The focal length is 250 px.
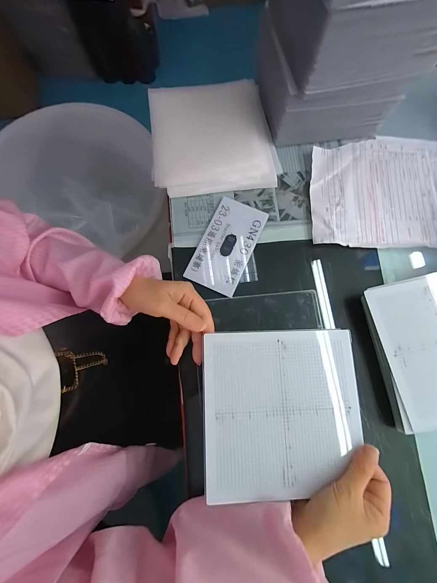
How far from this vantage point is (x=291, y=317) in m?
0.36

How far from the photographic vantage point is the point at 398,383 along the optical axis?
0.33 meters

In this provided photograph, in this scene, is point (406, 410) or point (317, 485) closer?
point (317, 485)

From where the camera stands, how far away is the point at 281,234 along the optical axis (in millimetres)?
401

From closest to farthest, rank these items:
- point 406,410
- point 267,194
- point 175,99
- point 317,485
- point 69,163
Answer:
point 317,485 → point 406,410 → point 267,194 → point 175,99 → point 69,163

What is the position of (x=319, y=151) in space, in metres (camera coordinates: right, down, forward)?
(0.170, -0.236, 0.424)

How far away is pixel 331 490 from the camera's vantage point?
26.4cm

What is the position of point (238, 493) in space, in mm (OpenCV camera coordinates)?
(22, 217, 270)

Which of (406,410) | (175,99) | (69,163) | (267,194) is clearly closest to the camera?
(406,410)

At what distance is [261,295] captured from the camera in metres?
0.37

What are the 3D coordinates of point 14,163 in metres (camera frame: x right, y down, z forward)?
(-0.616, -0.387, 0.760)

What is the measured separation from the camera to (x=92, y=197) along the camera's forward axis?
2.809 feet

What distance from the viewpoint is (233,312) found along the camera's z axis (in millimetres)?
366

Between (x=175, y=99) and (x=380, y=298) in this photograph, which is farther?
(x=175, y=99)

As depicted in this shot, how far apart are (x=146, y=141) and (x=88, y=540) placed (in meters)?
0.86

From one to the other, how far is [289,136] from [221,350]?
36.1 centimetres

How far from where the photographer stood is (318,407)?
292 mm

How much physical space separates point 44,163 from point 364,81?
2.826 feet

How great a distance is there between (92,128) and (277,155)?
592 mm

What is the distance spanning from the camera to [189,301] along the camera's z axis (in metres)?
0.30

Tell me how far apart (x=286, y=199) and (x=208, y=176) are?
0.443 ft

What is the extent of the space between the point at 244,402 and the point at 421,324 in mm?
261

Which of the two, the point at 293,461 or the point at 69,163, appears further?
the point at 69,163
